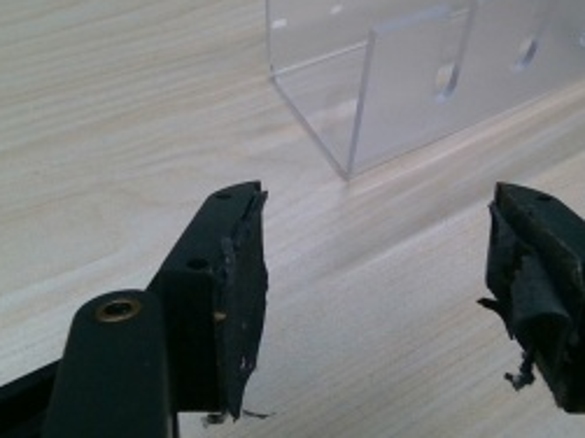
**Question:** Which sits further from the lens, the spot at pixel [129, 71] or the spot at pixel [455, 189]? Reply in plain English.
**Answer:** Given the spot at pixel [455, 189] and the spot at pixel [129, 71], the farther one from the lens is the spot at pixel [129, 71].

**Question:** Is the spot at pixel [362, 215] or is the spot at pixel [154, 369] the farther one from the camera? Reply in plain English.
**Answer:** In terms of distance to the camera, between the spot at pixel [362, 215] and the spot at pixel [154, 369] the larger belongs to the spot at pixel [362, 215].

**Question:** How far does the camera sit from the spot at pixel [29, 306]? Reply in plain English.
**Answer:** The distance from the camera to the spot at pixel [29, 306] comes out to 6.5 inches.

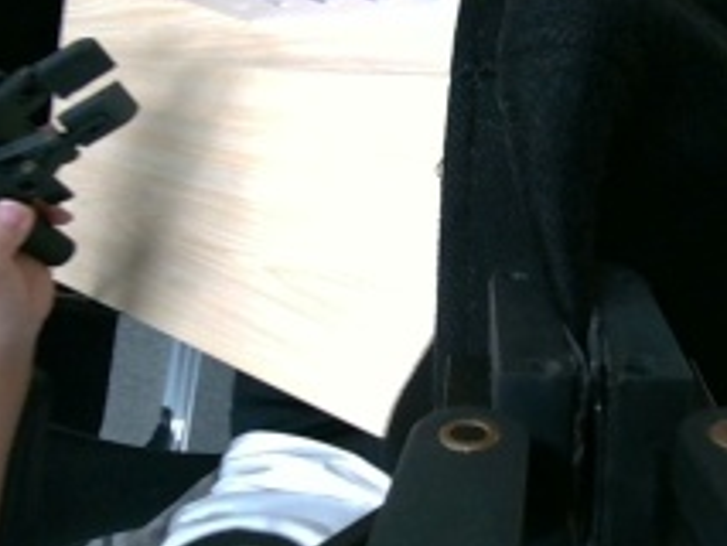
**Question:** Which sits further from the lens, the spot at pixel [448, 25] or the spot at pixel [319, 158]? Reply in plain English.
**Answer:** Given the spot at pixel [319, 158] and the spot at pixel [448, 25], the farther one from the lens is the spot at pixel [319, 158].

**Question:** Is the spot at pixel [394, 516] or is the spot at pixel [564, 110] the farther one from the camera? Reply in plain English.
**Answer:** In terms of distance to the camera, between the spot at pixel [394, 516] and the spot at pixel [564, 110] the larger belongs to the spot at pixel [564, 110].

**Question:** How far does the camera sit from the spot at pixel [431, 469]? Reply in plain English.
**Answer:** The distance from the camera to the spot at pixel [431, 469] comes out to 2.6 inches.

